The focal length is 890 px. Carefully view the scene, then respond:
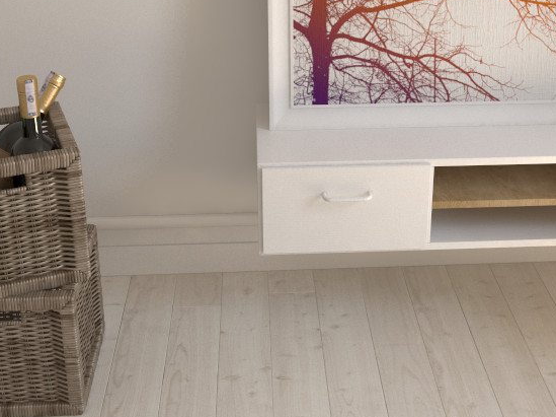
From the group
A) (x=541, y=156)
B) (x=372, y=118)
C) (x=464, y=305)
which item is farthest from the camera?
(x=464, y=305)

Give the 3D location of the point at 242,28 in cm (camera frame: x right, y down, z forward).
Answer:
(-8, -40, 199)

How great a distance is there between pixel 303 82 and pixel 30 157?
23.8 inches

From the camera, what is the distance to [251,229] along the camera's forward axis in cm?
223

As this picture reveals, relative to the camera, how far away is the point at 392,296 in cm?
217

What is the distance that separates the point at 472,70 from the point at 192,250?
82cm

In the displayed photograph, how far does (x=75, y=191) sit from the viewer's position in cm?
166

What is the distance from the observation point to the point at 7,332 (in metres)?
1.75

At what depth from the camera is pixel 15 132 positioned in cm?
176

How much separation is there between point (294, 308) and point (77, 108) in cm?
68

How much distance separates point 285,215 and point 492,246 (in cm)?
45

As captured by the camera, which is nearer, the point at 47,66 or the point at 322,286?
the point at 47,66

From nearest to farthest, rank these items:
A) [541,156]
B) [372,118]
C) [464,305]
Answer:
[541,156] < [372,118] < [464,305]

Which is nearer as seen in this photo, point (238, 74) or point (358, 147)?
point (358, 147)

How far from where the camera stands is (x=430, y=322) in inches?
81.9

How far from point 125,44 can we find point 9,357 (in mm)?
702

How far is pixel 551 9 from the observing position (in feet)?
6.12

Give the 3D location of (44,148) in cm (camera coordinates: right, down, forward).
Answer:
(-42, -11, 165)

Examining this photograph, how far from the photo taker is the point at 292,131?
1932 millimetres

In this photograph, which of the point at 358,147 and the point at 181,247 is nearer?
the point at 358,147

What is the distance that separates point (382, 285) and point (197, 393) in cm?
56

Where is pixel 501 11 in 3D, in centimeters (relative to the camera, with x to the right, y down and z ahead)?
(48, -42, 186)

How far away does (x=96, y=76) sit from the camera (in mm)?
2039
